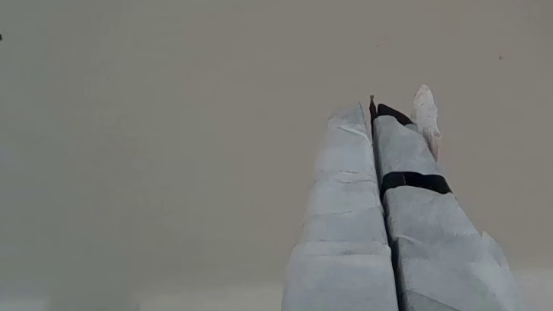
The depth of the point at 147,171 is 23.4 centimetres.
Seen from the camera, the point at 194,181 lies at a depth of 23.0 centimetres.
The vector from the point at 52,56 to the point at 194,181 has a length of 10.4 centimetres.
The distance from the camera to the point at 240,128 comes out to 23.4 centimetres.
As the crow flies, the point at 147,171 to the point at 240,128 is 4.7 centimetres.
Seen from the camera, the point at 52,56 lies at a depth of 26.1 centimetres.
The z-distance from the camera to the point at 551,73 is 21.8 centimetres.
